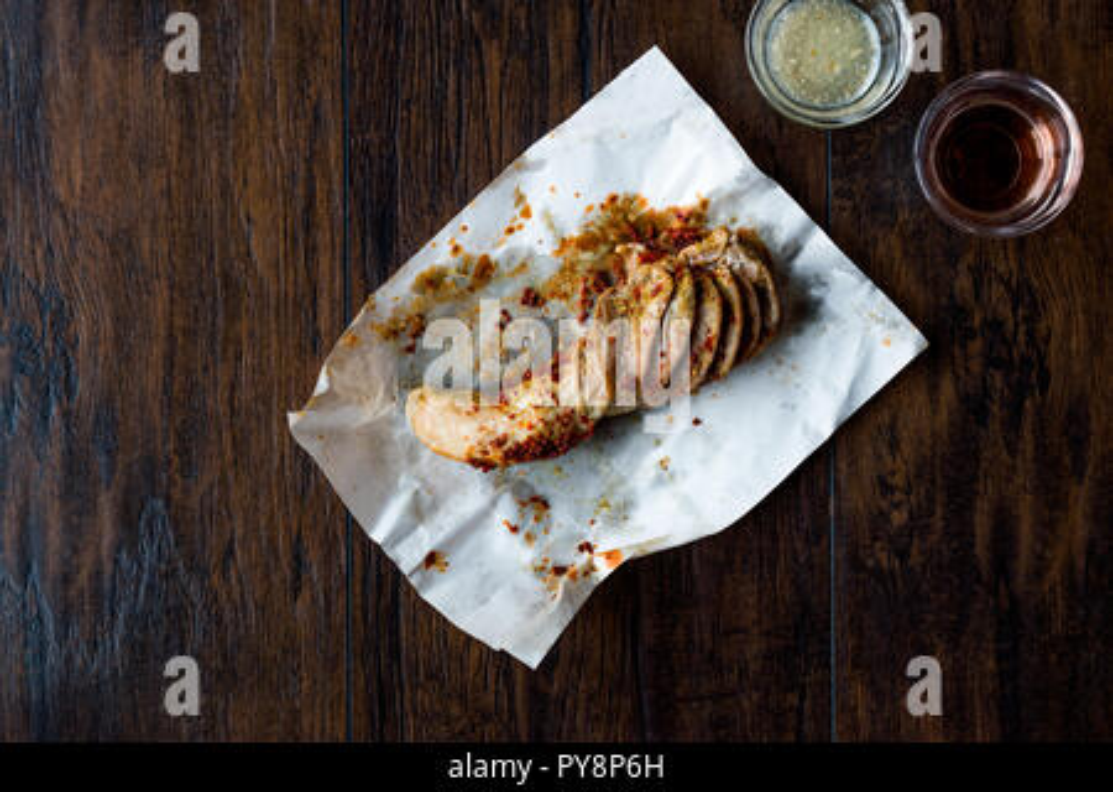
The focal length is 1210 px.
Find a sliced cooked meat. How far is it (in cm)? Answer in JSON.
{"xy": [619, 357], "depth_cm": 53.7}
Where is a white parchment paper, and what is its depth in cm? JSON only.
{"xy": [622, 456], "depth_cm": 56.0}
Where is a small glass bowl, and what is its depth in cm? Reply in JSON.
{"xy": [1049, 152], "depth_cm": 54.3}
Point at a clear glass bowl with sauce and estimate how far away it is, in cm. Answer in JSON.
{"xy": [997, 154], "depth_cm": 54.7}
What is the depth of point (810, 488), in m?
0.562
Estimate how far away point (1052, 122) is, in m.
0.542
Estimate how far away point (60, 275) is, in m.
0.569
